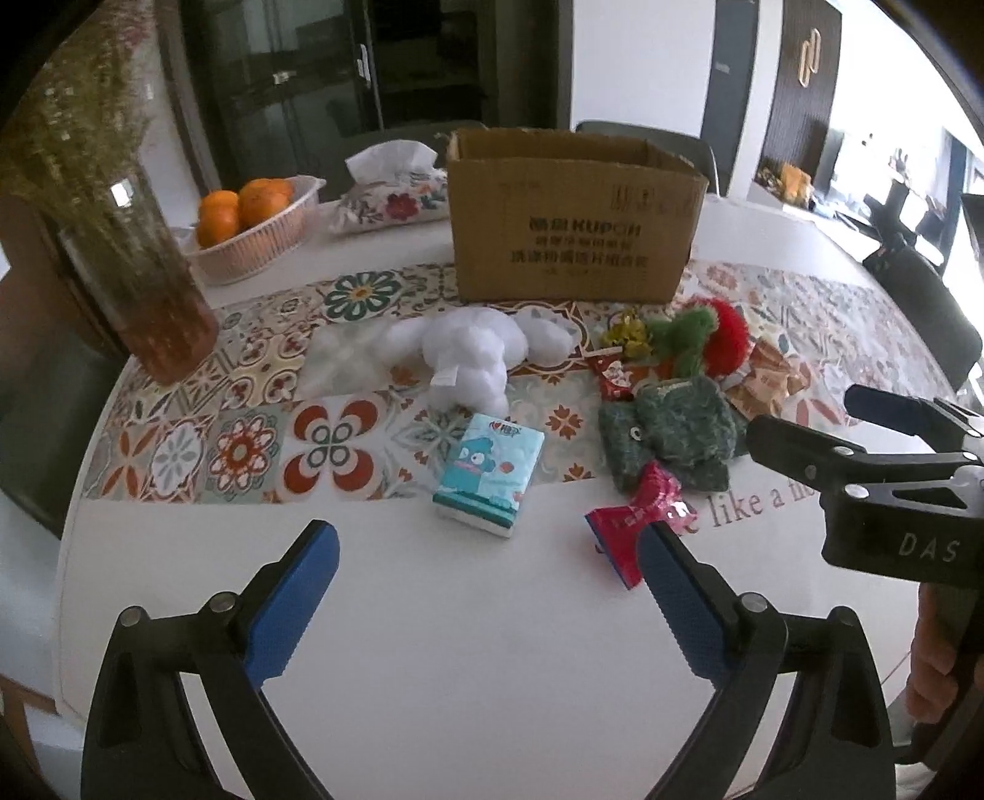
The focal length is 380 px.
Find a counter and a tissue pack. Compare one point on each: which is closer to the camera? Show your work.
Counter: pixel (467, 647), depth: about 20.0 cm
Tissue pack: pixel (489, 473), depth: about 23.5 cm
Comparison: 20.0 < 23.5
Closer to the camera: counter
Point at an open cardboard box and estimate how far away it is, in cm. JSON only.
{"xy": [565, 234], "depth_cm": 30.3}
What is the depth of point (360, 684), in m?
0.184
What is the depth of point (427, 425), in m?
0.292
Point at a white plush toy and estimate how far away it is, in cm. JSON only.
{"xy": [467, 357], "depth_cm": 25.1}
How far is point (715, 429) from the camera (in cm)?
24.6
